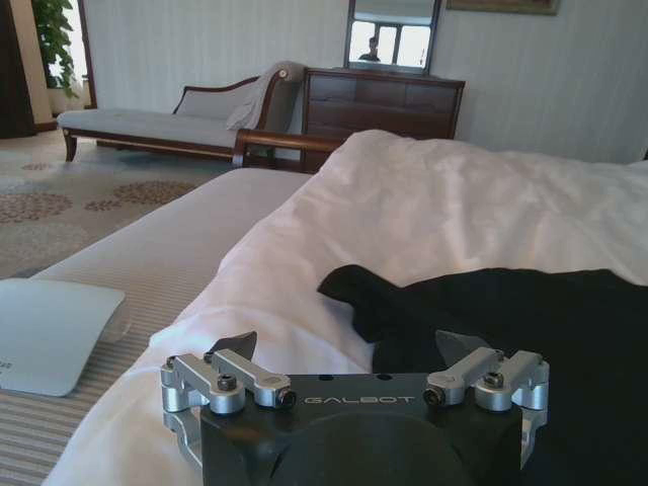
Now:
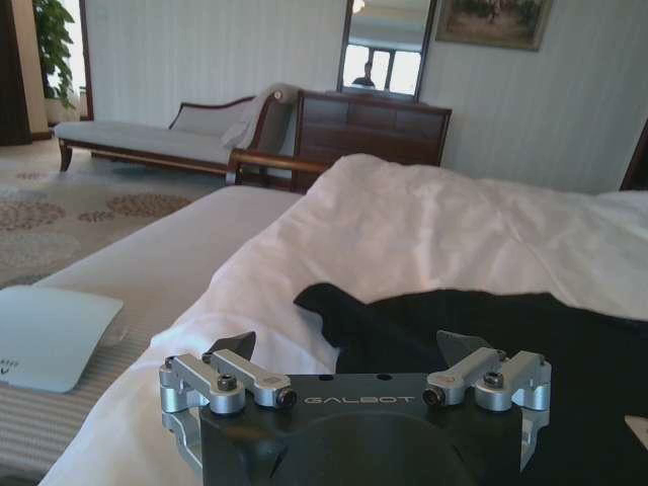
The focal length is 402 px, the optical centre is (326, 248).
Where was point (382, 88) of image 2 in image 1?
[389, 63]
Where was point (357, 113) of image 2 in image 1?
[366, 89]
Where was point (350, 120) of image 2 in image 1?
[358, 97]
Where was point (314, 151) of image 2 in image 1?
[322, 130]
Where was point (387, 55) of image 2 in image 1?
[393, 30]
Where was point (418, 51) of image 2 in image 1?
[427, 24]
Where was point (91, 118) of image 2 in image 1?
[95, 107]
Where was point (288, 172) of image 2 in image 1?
[296, 153]
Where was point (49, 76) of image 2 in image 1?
[50, 65]
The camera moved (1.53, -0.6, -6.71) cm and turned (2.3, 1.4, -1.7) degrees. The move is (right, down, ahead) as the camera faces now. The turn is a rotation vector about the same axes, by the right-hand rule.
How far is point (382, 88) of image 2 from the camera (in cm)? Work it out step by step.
Match in image 1: (389, 63)
Lens distortion: small
Corrected for the turn = (389, 63) rotated by (-2.3, -1.4, 1.7) degrees = (383, 85)
Disparity in y = 85 - 88 = -3 px, too small to triangulate
Depth by eye ~ 336.6 cm
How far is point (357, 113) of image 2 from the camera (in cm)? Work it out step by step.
Match in image 1: (366, 89)
Lens distortion: small
Corrected for the turn = (366, 89) rotated by (-2.3, -1.4, 1.7) degrees = (360, 109)
Disparity in y = 109 - 113 = -4 px, too small to triangulate
Depth by eye ~ 302.3 cm
